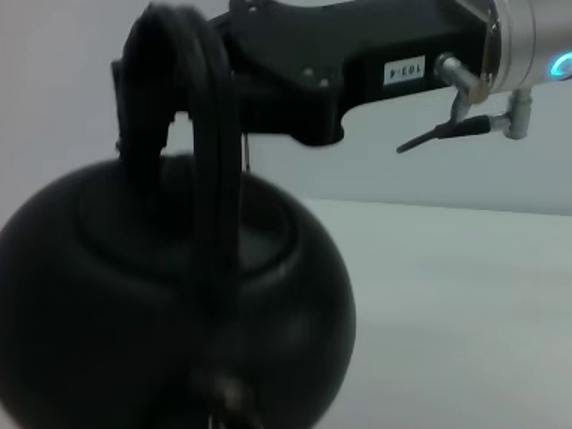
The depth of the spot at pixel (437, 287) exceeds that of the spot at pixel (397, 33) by 29.6 centimetres.
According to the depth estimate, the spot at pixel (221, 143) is 26.3 centimetres from the camera.
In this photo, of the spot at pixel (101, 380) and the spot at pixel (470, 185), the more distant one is the spot at pixel (470, 185).
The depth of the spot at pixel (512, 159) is 82.0 centimetres.
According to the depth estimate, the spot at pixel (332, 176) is 89.8 centimetres from the camera.
